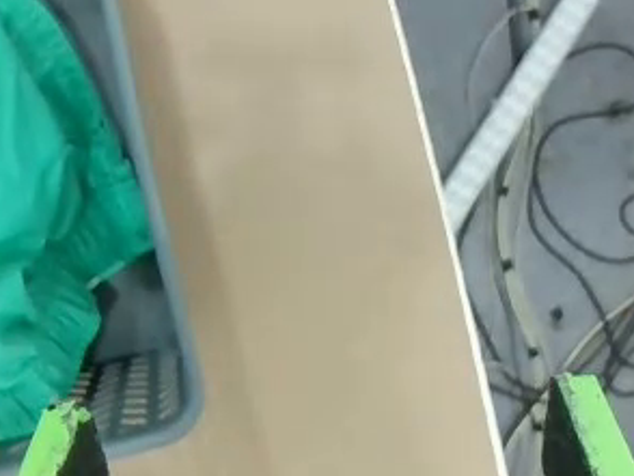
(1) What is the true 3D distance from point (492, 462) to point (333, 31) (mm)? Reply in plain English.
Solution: The 3D distance between point (492, 462) and point (333, 31) comes to 273 millimetres.
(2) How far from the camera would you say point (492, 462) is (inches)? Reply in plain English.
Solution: The z-distance from the camera to point (492, 462) is 18.2 inches.
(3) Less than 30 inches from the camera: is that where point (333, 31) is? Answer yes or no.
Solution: Yes.
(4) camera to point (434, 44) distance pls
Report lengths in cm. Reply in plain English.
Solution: The camera sees point (434, 44) at a depth of 136.6 centimetres.
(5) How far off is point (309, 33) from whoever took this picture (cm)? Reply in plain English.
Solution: The depth of point (309, 33) is 42.3 centimetres.
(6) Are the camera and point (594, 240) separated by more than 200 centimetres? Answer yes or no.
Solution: No.
